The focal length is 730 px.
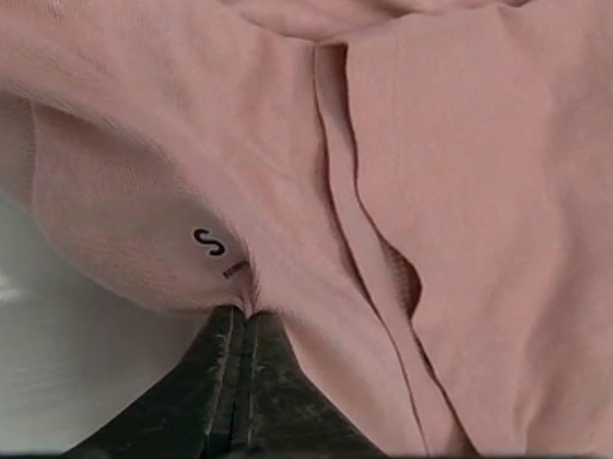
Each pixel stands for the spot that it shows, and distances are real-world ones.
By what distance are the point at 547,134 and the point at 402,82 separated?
0.075 metres

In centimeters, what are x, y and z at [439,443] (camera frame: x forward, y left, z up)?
(23.5, -4.3, -6.9)

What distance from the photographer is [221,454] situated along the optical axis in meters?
0.076

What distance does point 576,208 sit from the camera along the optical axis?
28.8 centimetres

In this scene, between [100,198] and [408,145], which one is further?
[408,145]

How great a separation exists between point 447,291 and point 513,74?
0.087 meters

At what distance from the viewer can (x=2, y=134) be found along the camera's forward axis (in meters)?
0.166

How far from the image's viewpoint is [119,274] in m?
0.160

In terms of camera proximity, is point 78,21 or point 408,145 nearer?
point 78,21

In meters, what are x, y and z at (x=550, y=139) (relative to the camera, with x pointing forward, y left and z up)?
(0.283, -0.094, 0.034)

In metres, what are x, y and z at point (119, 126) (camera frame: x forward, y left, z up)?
(0.159, 0.041, 0.023)

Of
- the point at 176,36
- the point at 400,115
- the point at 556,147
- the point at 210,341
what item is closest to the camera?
the point at 210,341

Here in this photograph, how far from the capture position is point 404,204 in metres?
0.235

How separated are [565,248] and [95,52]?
0.195 m

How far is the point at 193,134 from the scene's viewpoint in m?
0.182

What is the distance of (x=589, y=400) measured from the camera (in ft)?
0.909

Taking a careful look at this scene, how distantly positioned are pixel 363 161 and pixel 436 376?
7.4 centimetres

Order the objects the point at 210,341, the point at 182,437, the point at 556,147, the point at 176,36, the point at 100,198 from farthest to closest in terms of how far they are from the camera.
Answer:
the point at 556,147, the point at 176,36, the point at 100,198, the point at 210,341, the point at 182,437

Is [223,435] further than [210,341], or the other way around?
[210,341]

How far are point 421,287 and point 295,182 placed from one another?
0.188 feet

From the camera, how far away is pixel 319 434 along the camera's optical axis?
82 millimetres

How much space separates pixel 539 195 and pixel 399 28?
0.087 metres

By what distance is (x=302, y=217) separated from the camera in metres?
0.212
